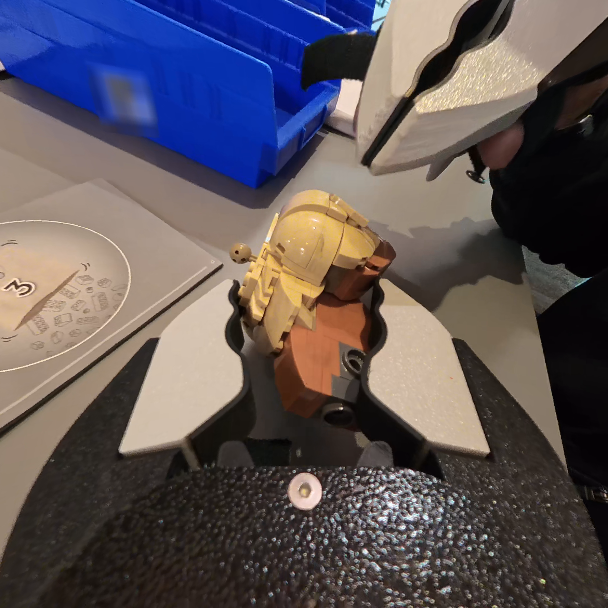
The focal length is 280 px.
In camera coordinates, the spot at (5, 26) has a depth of 233 mm.
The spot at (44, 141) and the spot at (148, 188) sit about 94 mm from each other.
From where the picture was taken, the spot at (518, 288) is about 296 mm away.
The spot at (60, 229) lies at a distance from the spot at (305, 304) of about 193 mm.
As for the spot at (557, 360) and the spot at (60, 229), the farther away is the spot at (557, 360).
